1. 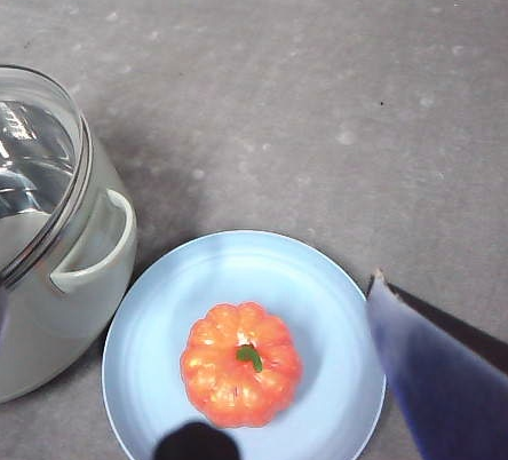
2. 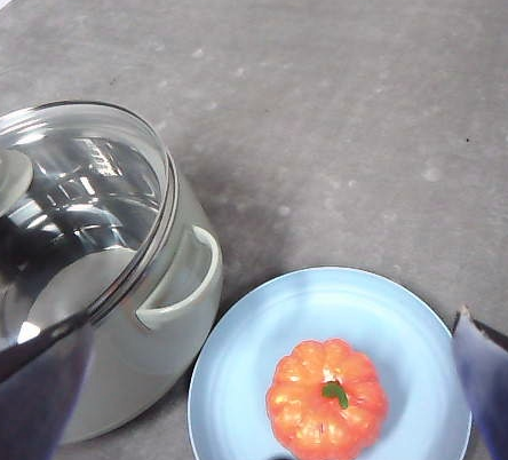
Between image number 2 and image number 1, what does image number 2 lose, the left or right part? Right.
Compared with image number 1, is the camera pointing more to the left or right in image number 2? Left.
